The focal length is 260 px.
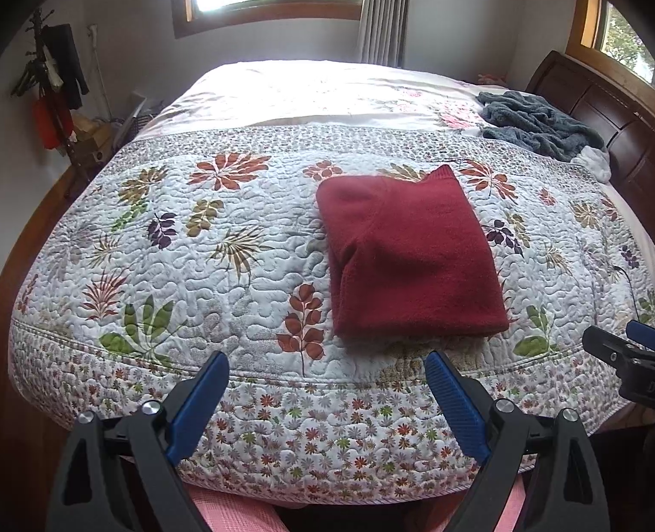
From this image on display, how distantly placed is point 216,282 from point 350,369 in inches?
8.00

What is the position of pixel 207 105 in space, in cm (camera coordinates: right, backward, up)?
(-44.1, -77.2, 60.3)

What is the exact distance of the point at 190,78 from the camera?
1.497m

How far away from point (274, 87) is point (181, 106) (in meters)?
0.381

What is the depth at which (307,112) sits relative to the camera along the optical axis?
704 millimetres

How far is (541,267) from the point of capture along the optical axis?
374mm

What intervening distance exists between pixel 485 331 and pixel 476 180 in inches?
14.29

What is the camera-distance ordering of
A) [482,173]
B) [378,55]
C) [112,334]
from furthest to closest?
[378,55], [482,173], [112,334]

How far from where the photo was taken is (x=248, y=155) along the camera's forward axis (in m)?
0.544

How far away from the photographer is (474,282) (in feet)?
0.995

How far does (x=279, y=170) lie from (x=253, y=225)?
0.583ft

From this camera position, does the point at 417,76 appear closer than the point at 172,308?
No

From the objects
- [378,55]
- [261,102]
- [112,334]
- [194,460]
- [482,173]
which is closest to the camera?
[194,460]

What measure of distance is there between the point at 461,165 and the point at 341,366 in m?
0.529

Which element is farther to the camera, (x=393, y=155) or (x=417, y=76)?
(x=417, y=76)

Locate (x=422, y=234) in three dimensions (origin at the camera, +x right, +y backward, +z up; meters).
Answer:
(0.126, -0.334, 0.043)

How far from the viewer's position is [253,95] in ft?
2.672

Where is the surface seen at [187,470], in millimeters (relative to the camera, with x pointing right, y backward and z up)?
(-160, -197, -229)

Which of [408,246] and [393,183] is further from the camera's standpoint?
[393,183]

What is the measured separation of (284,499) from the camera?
0.670 feet

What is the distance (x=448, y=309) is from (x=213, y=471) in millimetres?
333

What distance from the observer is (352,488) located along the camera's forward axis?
8.04 inches

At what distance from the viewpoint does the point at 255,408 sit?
0.241 m
